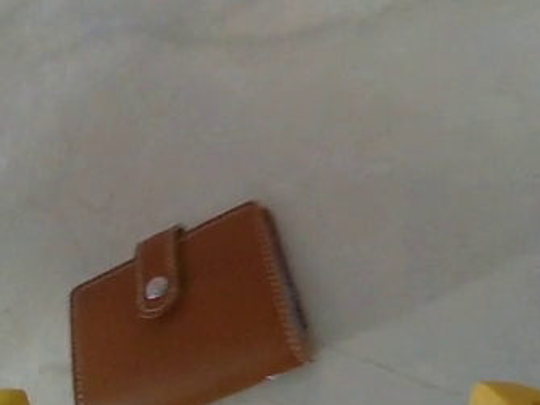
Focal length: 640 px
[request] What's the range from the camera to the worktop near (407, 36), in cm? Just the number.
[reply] 29.3
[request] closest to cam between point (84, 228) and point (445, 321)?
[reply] point (445, 321)
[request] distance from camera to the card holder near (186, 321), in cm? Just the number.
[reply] 26.6
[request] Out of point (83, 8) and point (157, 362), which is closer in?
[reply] point (157, 362)
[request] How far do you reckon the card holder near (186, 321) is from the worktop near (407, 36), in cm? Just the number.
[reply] 16.3
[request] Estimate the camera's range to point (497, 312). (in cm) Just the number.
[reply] 23.6
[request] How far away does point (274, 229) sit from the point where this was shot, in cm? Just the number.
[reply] 28.3
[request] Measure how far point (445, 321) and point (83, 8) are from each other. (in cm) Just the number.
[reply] 30.0
